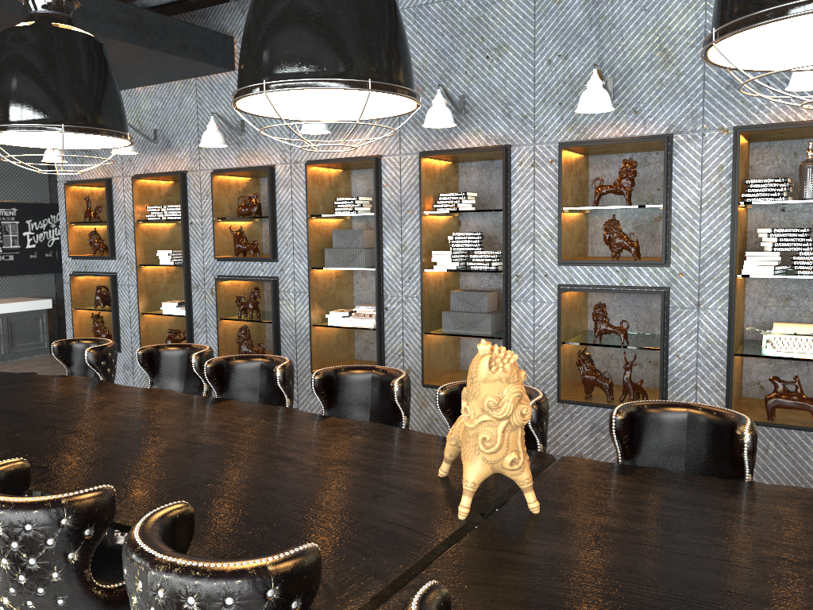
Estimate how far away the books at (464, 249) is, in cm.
544.5
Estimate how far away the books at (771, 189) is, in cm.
437.5
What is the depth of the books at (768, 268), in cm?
437.1
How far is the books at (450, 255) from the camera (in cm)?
548.0
